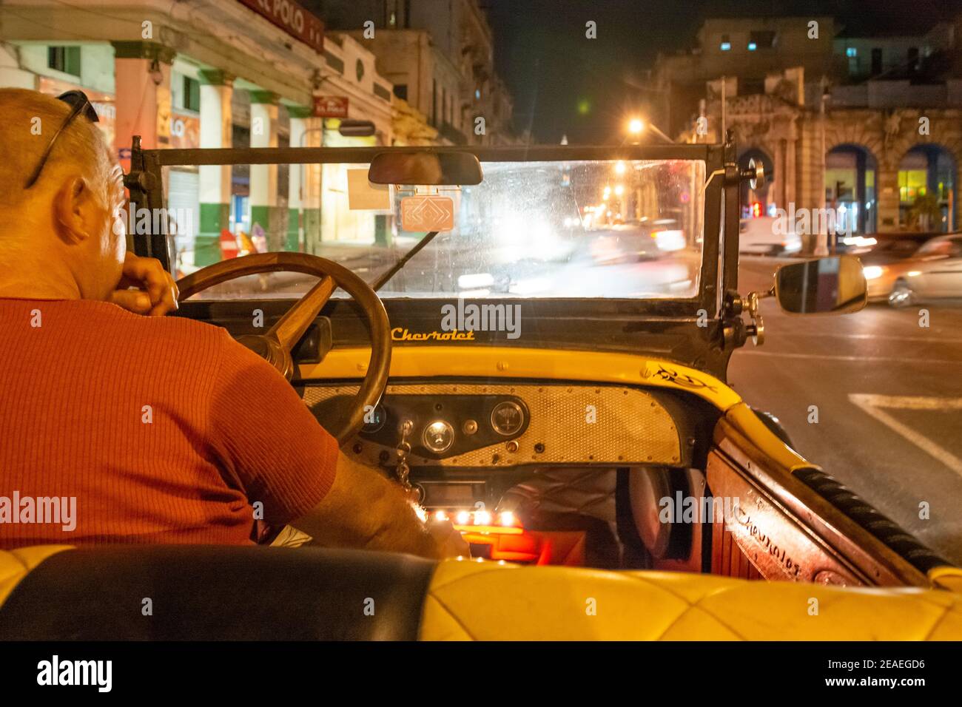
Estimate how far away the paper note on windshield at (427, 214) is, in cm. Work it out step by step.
Edges: (400, 214), (454, 214)
Real size ≈ 19.0 cm
Size in pixels = 454 - 400 = 54 px
Focal length ≈ 860 px
Depth = focal length · real size / size in pixels = 860 · 19.0 / 54 = 302.6 cm
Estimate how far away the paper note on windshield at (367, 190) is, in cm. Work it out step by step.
Edges: (347, 190), (390, 190)
Real size ≈ 15.3 cm
Size in pixels = 390 - 347 = 43 px
Depth = focal length · real size / size in pixels = 860 · 15.3 / 43 = 306.0 cm
